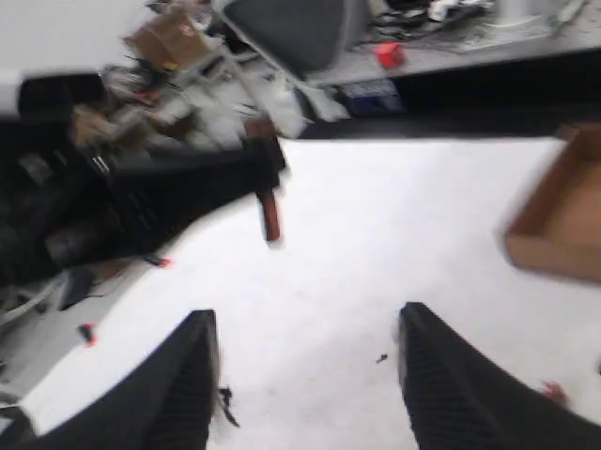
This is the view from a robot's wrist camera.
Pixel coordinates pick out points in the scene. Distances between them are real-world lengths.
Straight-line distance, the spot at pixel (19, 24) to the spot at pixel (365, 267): 255 cm.
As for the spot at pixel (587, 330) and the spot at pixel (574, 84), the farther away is the spot at pixel (574, 84).
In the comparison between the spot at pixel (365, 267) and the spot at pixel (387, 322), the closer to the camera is the spot at pixel (387, 322).
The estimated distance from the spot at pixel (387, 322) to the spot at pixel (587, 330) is 19 cm.
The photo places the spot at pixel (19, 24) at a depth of 237 cm.
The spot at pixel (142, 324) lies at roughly 79 cm from the camera.
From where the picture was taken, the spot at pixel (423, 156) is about 70 cm away.
